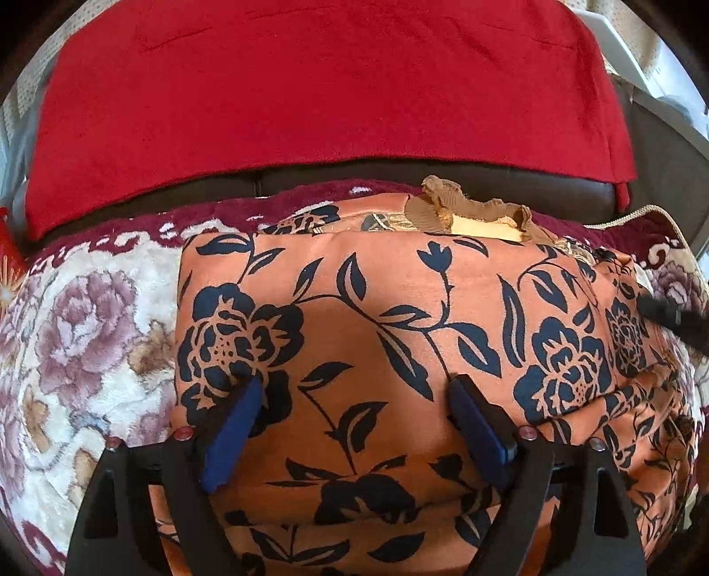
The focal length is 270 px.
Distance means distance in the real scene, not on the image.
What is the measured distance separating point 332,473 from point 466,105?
40.4cm

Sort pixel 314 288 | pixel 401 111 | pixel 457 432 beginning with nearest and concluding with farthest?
pixel 457 432 < pixel 314 288 < pixel 401 111

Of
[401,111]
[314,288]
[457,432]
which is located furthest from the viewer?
[401,111]

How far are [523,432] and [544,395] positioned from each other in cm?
5.9

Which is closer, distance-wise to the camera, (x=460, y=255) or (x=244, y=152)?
(x=460, y=255)

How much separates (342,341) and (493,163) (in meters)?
0.320

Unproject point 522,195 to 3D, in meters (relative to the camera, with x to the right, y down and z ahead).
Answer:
(0.242, -0.156, 0.315)

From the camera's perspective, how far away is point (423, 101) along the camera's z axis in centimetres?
26.3

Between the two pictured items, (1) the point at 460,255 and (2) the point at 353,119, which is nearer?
(1) the point at 460,255

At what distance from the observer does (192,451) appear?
0.209 feet

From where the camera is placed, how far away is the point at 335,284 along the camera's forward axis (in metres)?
0.147

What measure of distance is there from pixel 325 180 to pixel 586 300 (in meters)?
0.290

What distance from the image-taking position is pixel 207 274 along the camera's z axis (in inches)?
5.64

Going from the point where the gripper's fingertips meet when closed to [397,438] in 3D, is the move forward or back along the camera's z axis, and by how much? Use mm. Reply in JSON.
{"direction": "back", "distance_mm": 27}

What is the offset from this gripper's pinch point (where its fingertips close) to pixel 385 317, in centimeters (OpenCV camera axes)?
(1.6, -2.8, 0.4)

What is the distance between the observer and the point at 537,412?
106 mm

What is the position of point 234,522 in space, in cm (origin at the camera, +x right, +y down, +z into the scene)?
(-4.8, 8.8, 7.6)

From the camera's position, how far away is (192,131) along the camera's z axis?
0.809ft

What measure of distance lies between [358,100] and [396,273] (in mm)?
251

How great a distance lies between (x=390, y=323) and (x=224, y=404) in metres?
0.083

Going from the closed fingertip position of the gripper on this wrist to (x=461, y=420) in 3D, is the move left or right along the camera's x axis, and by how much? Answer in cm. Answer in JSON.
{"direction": "right", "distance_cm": 4.3}

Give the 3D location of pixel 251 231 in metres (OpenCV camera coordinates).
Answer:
(-0.092, -0.066, 0.231)

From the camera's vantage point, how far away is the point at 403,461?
3.82 inches

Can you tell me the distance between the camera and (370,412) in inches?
4.34

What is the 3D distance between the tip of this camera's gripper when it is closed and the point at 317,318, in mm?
33

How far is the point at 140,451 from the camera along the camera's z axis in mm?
61

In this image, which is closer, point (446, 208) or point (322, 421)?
point (322, 421)
